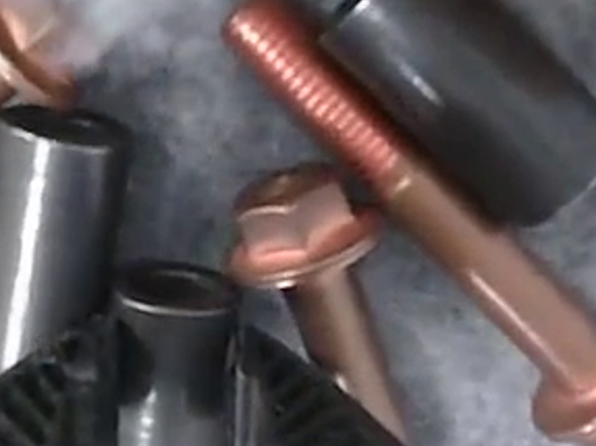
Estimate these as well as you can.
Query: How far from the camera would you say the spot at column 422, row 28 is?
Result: That's 10.9 cm.
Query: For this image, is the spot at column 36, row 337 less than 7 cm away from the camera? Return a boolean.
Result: false
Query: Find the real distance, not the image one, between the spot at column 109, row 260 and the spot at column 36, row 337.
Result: It comes to 1.4 cm.
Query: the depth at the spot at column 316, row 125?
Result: Roughly 11.8 cm.
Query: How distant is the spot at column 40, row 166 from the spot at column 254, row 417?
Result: I'd say 4.1 cm.
